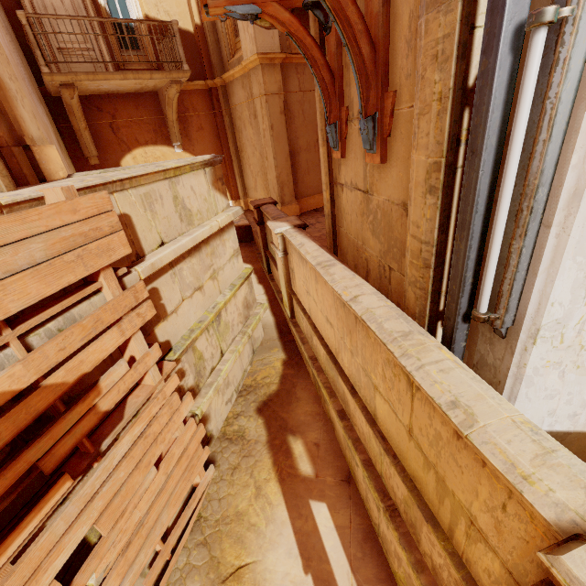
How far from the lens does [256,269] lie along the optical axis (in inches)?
362

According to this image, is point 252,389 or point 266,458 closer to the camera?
point 266,458

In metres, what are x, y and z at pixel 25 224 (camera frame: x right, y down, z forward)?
(-1.85, -0.47, 2.03)

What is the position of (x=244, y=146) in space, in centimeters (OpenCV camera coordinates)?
(-180, -546, 1095)

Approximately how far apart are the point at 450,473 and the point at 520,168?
1.76 metres

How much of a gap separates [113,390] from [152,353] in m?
0.54

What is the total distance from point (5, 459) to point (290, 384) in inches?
161

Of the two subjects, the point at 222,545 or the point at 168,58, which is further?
the point at 168,58

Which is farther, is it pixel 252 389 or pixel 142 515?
pixel 252 389

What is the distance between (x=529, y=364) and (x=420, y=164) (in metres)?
1.46

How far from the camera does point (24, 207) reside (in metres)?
2.25

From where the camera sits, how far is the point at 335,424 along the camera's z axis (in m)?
4.51

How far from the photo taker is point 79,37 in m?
8.30

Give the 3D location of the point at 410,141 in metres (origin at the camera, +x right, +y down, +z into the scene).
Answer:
(0.85, -1.10, 2.12)

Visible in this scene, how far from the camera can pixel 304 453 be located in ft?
14.9

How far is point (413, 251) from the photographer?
2176 millimetres

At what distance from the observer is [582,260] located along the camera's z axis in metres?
1.52

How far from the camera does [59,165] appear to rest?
17.7 feet

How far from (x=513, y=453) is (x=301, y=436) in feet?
12.8

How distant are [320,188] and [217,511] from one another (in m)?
10.0

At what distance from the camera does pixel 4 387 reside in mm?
1925

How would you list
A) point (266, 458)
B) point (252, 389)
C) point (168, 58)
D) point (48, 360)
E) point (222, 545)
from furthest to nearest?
point (168, 58) > point (252, 389) > point (266, 458) > point (222, 545) > point (48, 360)

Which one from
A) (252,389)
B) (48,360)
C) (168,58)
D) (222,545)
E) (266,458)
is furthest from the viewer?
(168,58)
